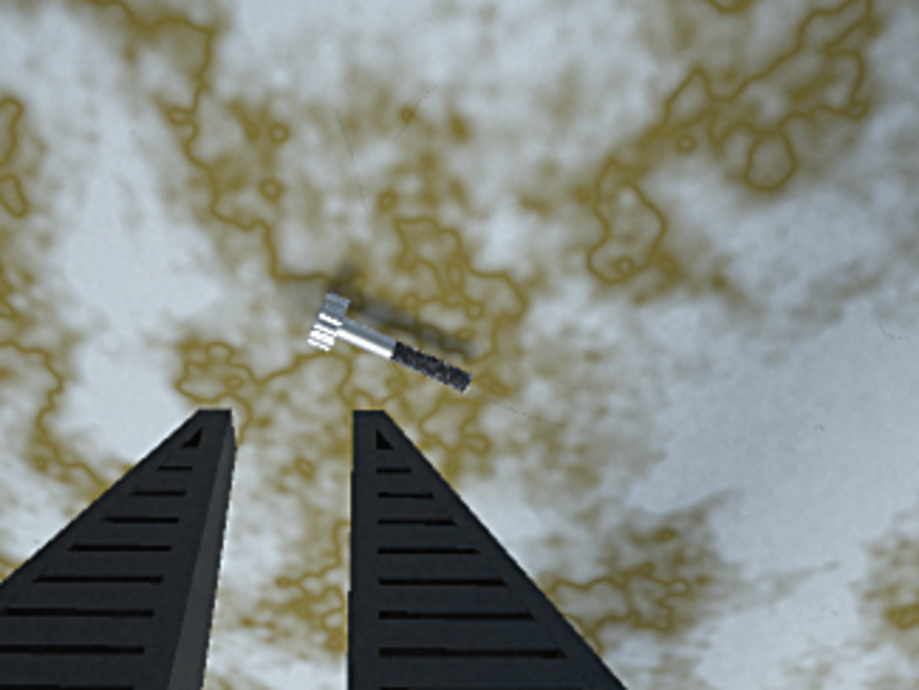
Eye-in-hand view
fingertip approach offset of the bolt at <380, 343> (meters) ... 0.08
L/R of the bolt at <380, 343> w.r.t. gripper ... right
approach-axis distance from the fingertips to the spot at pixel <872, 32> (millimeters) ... 96
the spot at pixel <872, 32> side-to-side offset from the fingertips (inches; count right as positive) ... 5
